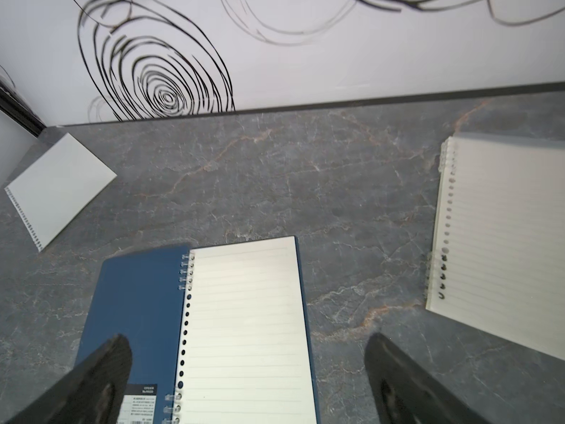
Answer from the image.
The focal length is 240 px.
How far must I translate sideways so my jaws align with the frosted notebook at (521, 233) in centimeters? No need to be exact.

right: 27 cm

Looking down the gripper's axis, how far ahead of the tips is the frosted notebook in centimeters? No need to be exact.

14 cm

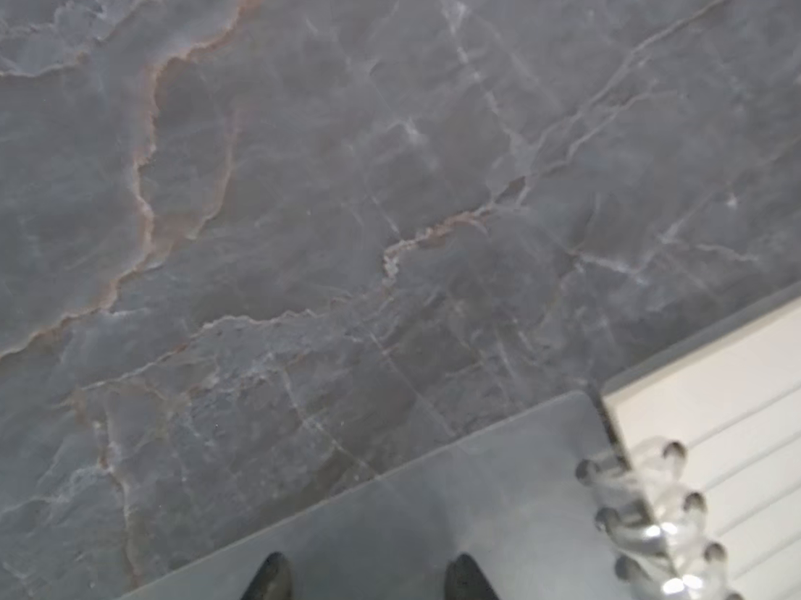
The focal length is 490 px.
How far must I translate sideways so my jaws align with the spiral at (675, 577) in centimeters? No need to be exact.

right: 6 cm

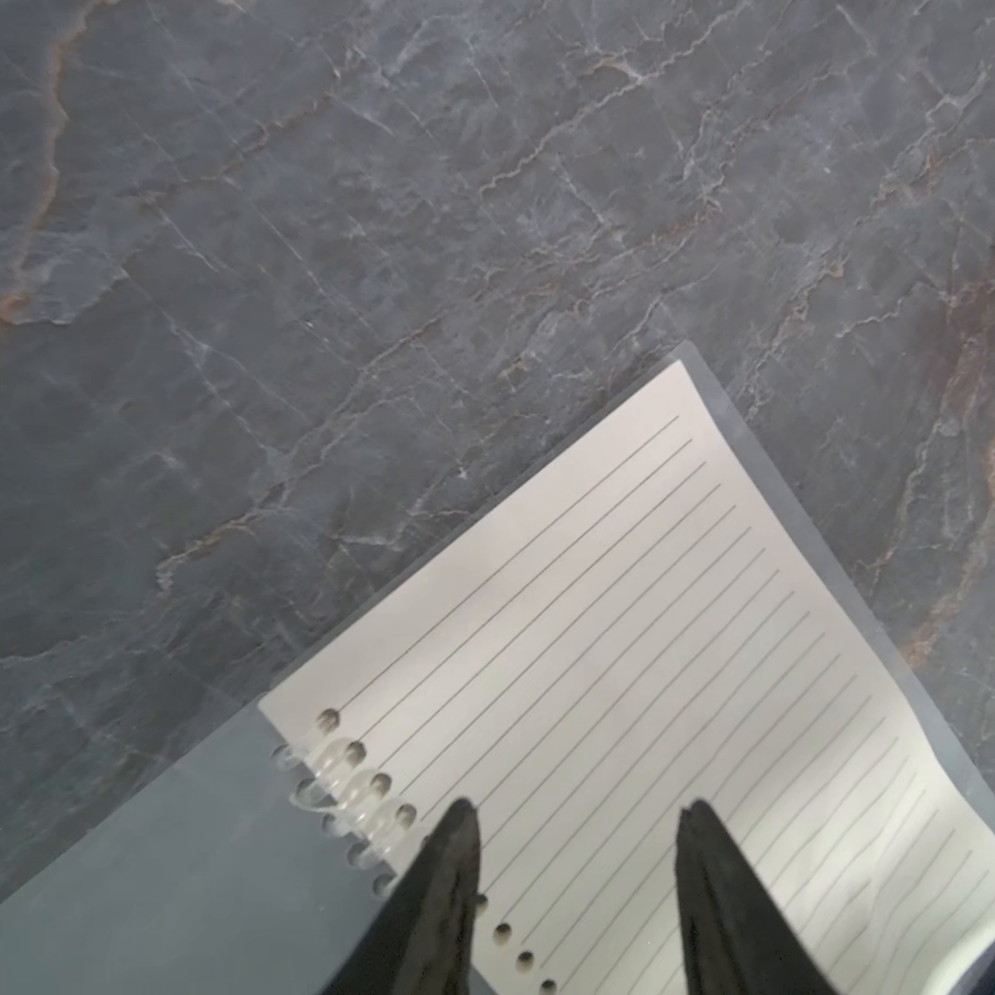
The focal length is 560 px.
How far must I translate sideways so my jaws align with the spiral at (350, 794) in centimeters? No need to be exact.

left: 6 cm

